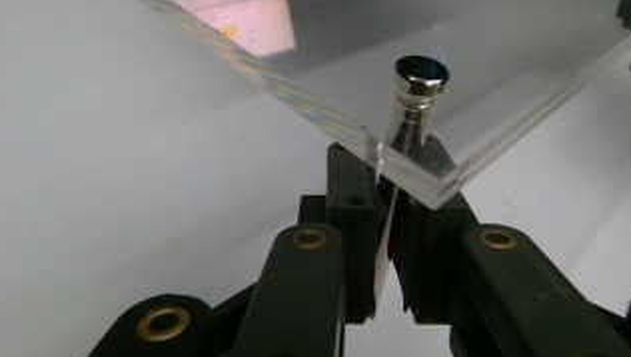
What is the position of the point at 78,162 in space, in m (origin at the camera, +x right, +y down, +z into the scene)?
(-0.080, -0.005, 0.153)

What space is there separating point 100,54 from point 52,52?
16 mm

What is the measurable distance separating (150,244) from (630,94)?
322 millimetres

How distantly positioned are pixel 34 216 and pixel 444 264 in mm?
125

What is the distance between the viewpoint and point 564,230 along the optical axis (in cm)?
19.7

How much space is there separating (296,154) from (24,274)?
97mm

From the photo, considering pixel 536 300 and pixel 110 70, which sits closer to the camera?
pixel 536 300

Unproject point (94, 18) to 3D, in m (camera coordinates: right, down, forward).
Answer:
(-0.093, -0.068, 0.189)

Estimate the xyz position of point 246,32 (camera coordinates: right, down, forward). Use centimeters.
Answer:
(-3.3, -7.0, 21.0)

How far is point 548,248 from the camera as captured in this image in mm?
188

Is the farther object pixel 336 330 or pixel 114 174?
pixel 114 174

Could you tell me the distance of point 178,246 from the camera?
5.75 inches

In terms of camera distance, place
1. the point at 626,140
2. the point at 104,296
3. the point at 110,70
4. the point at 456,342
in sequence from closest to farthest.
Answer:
the point at 456,342 < the point at 104,296 < the point at 110,70 < the point at 626,140

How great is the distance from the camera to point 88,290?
0.433 ft

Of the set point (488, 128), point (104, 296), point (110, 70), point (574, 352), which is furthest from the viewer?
point (488, 128)

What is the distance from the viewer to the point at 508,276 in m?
0.063

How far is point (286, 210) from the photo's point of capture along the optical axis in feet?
0.538

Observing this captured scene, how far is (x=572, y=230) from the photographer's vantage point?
198mm

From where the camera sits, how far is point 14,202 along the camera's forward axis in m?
0.140

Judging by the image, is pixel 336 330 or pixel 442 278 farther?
pixel 442 278

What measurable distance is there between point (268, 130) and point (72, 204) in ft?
0.245

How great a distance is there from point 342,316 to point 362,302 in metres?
0.014

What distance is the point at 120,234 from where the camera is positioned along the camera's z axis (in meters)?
0.143
